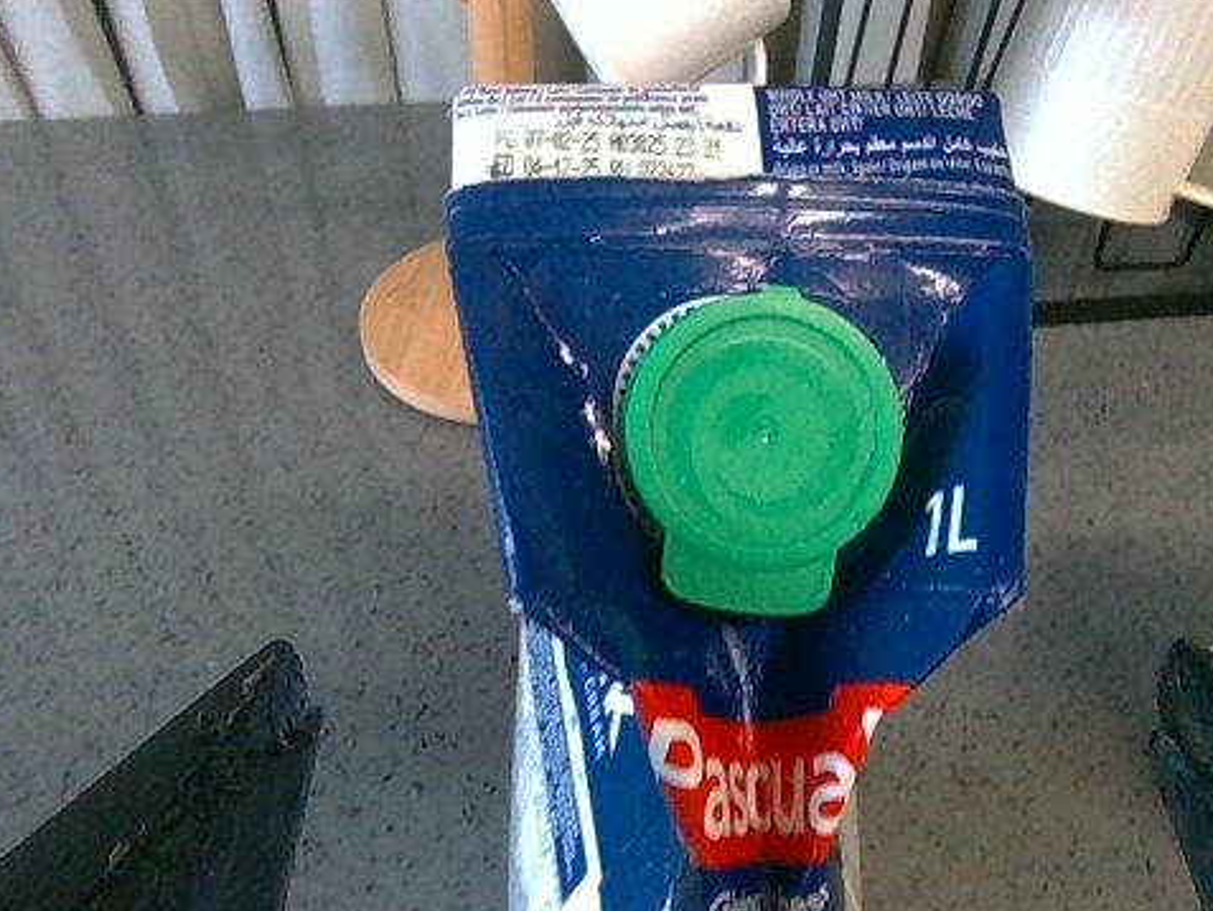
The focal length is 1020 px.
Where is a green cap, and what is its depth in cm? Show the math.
Pixel: (761, 416)
Endpoints: (729, 298), (808, 612)
Apparent size = √((808 - 729)² + (612 - 298)²) = 324 px
Physical size ≈ 3.3 cm
Distance = focal length · physical size / apparent size = 1020 · 3.3 / 324 = 10.4 cm
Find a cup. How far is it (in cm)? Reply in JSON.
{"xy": [1140, 26], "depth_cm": 33.9}
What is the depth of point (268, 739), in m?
0.09
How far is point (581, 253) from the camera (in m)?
0.11
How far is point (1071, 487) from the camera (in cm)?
36.7
